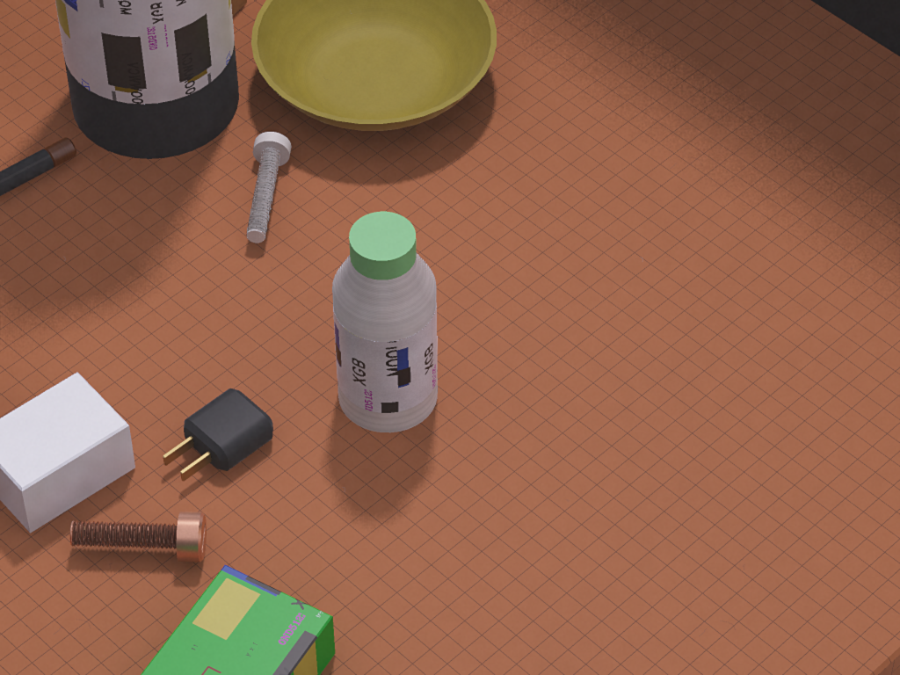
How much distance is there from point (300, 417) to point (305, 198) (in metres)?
0.143

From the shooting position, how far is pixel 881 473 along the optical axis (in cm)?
129.2

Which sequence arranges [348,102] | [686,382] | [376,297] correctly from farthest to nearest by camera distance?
[348,102] → [686,382] → [376,297]

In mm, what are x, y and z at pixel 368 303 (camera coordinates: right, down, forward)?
(-37, -15, 1247)

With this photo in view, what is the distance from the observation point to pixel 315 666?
1.210 metres

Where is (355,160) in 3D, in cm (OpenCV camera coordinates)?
(-4.9, -9.1, 142.5)

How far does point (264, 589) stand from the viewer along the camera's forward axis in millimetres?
1214

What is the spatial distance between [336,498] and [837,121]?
13.92 inches

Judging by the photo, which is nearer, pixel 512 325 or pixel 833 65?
pixel 512 325

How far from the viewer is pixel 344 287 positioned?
4.113 ft

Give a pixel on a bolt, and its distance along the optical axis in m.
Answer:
(270, 160), 1.406 m

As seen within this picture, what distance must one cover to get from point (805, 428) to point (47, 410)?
356mm

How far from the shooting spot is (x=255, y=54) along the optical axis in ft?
4.696

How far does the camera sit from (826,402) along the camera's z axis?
1.320m

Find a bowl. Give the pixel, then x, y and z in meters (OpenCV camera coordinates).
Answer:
(373, 57), at (-0.040, -0.149, 1.469)

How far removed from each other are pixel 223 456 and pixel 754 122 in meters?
0.351

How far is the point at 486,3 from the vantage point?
1.455 metres

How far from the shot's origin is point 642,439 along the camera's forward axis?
130.6cm

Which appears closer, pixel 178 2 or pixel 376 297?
pixel 376 297
